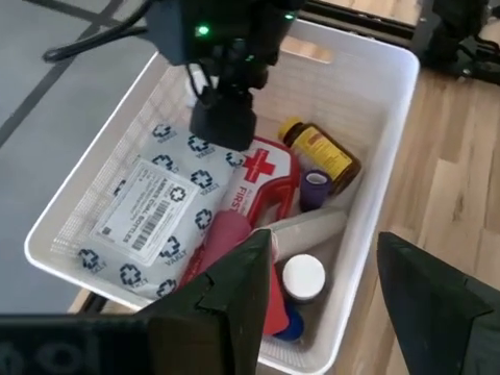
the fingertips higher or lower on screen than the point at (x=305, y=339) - higher
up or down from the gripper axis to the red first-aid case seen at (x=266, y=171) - down
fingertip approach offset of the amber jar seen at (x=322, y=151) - 39.9 cm
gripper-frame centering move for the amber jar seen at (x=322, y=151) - 2.3 cm to the right and 6.3 cm down
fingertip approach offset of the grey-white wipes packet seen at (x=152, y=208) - 24.5 cm
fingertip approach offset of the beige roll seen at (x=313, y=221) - 31.8 cm
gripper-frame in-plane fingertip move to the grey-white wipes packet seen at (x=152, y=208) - 17.3 cm to the left and 9.1 cm down
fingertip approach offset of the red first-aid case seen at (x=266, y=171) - 36.6 cm
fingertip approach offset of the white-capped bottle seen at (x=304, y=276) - 24.2 cm
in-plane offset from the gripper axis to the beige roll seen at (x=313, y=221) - 0.7 cm to the right and 14.0 cm down
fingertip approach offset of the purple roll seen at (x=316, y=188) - 34.3 cm
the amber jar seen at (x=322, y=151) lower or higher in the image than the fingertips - higher
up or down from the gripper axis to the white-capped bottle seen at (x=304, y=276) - down
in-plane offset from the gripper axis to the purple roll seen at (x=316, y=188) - 1.2 cm to the right and 10.1 cm down
